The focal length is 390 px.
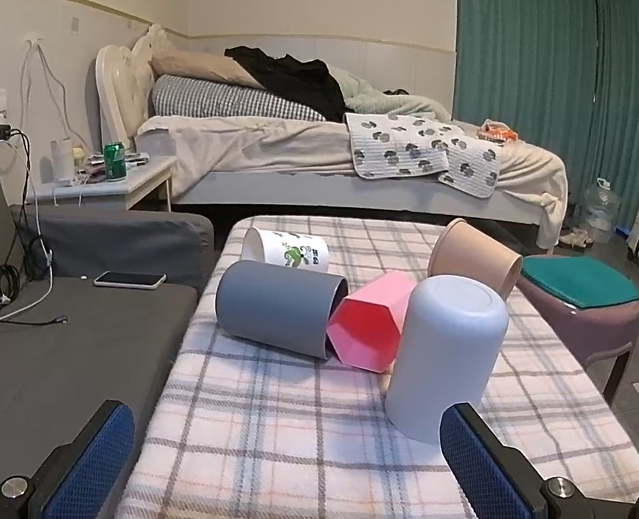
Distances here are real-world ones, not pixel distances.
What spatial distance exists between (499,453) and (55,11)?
1.60 m

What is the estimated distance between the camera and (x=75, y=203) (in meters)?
0.98

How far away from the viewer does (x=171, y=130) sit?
4.797ft

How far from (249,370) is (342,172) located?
1.33 meters

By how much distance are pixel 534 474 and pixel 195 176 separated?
159.6 cm

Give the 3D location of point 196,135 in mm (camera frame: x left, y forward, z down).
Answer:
(491, 1479, -514)

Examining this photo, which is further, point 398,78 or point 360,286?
point 398,78

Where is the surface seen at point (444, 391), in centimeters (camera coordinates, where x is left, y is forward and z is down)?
(-8.1, 23.1, 8.3)

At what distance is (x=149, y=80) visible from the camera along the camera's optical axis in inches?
63.84

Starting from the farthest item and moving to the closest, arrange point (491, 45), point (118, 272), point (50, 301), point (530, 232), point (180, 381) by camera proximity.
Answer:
point (491, 45) > point (530, 232) > point (118, 272) > point (50, 301) > point (180, 381)

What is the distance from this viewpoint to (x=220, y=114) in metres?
1.59

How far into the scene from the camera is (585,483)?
200mm

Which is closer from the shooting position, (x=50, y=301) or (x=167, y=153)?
(x=50, y=301)

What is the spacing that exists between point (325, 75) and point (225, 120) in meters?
0.55

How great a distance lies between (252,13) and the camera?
254.8 centimetres

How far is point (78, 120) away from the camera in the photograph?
1.25 metres

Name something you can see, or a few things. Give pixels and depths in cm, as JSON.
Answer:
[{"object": "pink hexagonal cup", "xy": [366, 323], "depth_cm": 30.3}, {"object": "phone", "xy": [128, 280], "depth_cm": 81.6}, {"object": "white printed cup", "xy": [288, 254], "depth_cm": 40.3}, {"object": "bed", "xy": [332, 154], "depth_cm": 154.9}, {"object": "pale blue cup", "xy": [446, 357], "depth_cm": 22.2}, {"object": "tan cup", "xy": [475, 256], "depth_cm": 40.2}]

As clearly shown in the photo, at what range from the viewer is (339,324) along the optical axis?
31.5 cm
